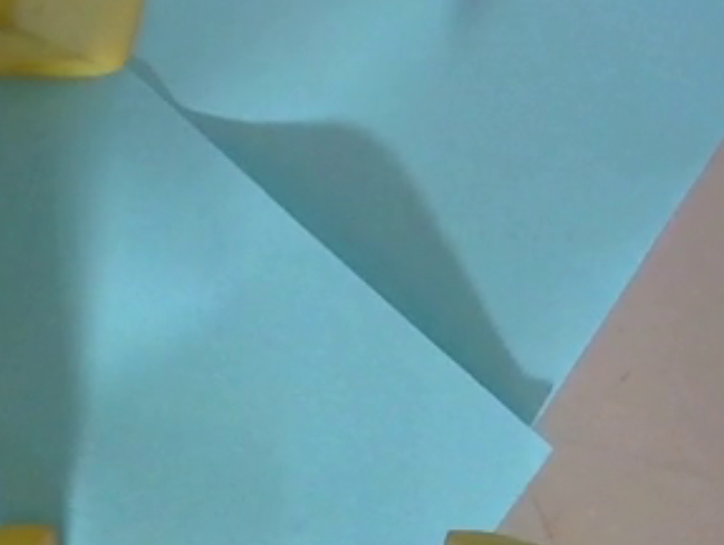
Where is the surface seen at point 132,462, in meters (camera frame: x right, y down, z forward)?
(-0.028, 0.024, 0.121)

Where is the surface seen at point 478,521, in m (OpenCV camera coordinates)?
(0.014, 0.031, 0.129)

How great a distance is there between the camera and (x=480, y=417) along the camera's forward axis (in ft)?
0.426

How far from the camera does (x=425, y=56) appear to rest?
0.441 feet

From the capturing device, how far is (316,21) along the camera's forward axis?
0.432 feet

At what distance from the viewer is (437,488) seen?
5.05 inches

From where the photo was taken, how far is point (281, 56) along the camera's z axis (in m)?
0.130

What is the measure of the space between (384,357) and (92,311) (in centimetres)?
3.7

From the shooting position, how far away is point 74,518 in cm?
12.0

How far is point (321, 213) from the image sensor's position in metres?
0.130

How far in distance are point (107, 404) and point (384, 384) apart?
35 millimetres

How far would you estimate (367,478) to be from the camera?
0.415ft

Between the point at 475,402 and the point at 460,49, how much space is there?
0.047 meters

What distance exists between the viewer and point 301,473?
4.92 inches

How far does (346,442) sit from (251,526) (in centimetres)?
1.6

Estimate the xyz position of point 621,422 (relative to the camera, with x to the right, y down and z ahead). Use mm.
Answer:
(34, 19, 136)

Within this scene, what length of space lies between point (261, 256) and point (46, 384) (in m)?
0.031

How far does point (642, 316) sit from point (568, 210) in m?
0.017
